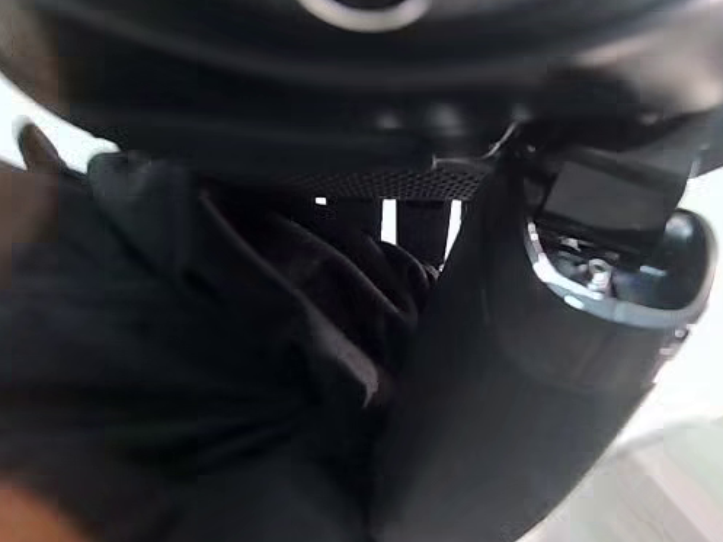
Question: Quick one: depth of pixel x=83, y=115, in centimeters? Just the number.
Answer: 6.6

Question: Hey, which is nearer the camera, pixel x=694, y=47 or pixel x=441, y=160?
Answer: pixel x=694, y=47

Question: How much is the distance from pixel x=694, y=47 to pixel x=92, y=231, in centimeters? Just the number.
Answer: 11.8

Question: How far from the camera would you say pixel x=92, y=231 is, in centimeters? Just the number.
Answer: 10.9

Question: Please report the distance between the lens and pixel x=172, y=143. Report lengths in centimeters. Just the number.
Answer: 6.8

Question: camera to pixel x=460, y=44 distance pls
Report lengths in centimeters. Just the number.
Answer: 4.8

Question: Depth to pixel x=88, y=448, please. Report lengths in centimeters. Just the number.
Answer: 8.9

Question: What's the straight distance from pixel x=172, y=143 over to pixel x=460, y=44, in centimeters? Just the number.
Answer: 4.3

